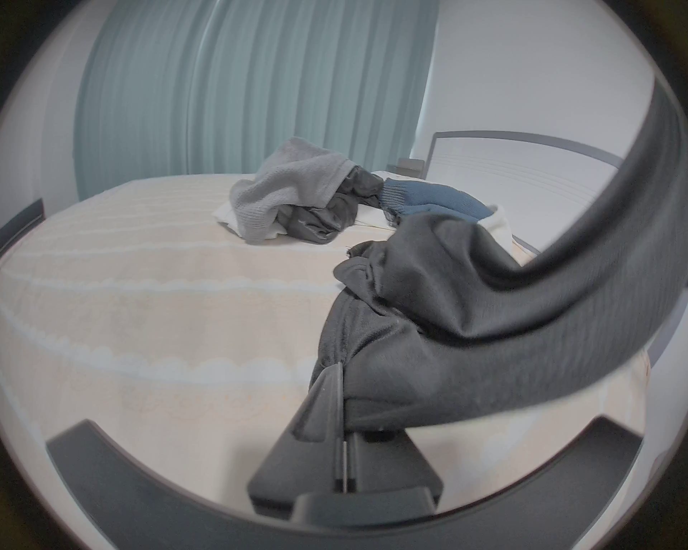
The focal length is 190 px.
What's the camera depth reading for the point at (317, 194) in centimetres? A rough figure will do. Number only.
23
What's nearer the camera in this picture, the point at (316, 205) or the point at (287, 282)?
point at (287, 282)
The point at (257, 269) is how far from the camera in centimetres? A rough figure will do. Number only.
16
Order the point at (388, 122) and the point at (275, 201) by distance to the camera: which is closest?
point at (275, 201)
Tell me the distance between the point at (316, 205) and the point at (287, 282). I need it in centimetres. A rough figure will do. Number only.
13
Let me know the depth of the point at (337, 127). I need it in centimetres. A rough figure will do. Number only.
111
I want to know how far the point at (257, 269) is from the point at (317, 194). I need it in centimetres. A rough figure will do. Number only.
13
